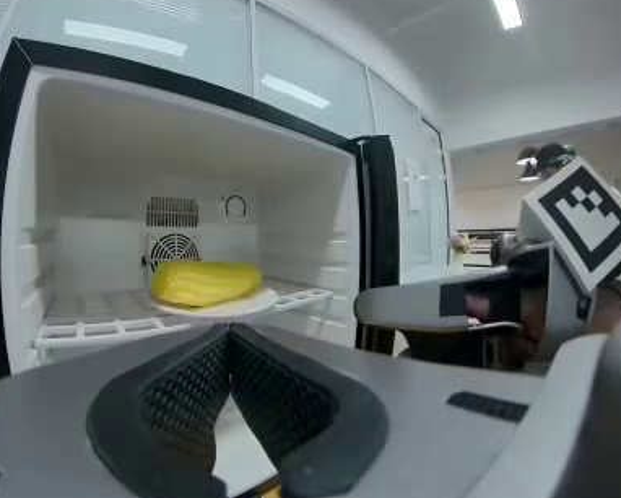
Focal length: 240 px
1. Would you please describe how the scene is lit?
Brightly lit indoors, with artificial lighting.
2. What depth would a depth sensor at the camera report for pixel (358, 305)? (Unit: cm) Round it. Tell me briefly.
The camera is 18 centimeters from pixel (358, 305).
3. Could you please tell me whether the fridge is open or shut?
The fridge is open.
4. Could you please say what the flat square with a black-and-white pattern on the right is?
It is a printed visual marker, of the kind used for camera tracking.
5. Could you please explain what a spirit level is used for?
A spirit level is used to check whether a surface is perfectly horizontal or vertical.
